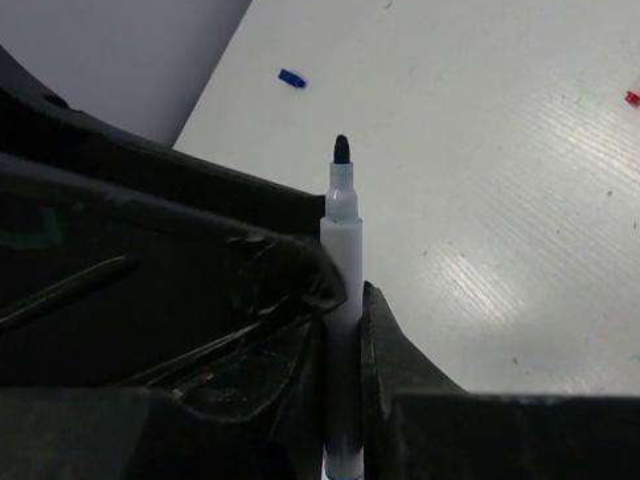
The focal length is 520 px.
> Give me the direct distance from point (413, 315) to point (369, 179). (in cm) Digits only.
13.0
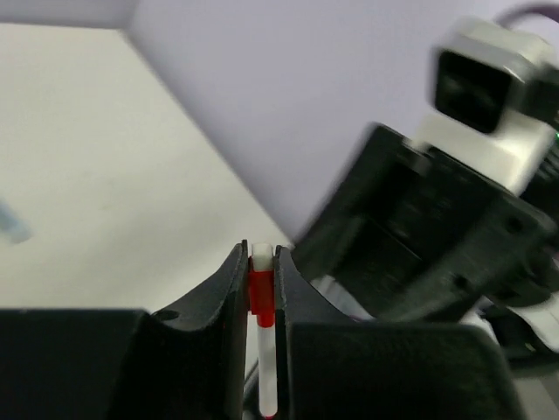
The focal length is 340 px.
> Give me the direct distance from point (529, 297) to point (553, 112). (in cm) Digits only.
14.9
